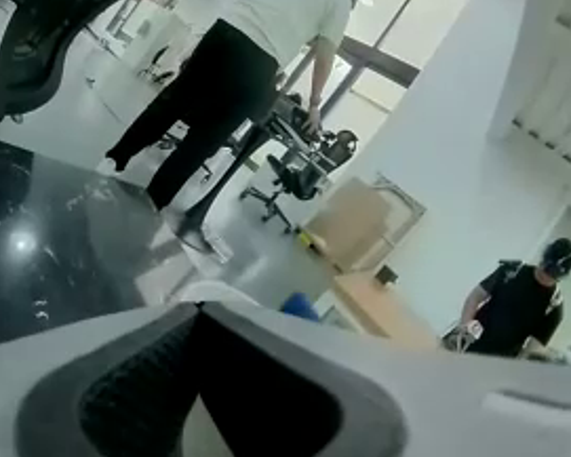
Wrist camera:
The spot at pixel <373, 118> to the spot at pixel <390, 108>, how far?
1) 0.9 m 2) 0.5 m 3) 0.3 m
3) 0.3 m
quick check: the spot at pixel <266, 196> or the spot at pixel <3, 300> closer to cam?
1) the spot at pixel <266, 196> 2) the spot at pixel <3, 300>
2) the spot at pixel <3, 300>
Range to the spot at pixel <83, 110>?
1) 1.9 m 2) 1.2 m 3) 3.0 m 4) 0.8 m
1) 1.9 m
how far away is the spot at pixel <361, 297> from the camera in this shot
1) 0.2 m 2) 0.3 m 3) 1.3 m 4) 0.7 m
3) 1.3 m
depth of the spot at pixel <390, 108>
1) 4.2 m 2) 6.2 m
1) 4.2 m
Depth reading at the spot at pixel <416, 114>?
1) 7.0 m 2) 3.8 m
2) 3.8 m
How far away from the viewer does the spot at pixel <373, 118> sit?
1) 7.5 m 2) 4.2 m
2) 4.2 m
Can you measure the spot at pixel <416, 114> to the spot at pixel <361, 297>?
1) 3.3 m 2) 6.6 m
1) 3.3 m
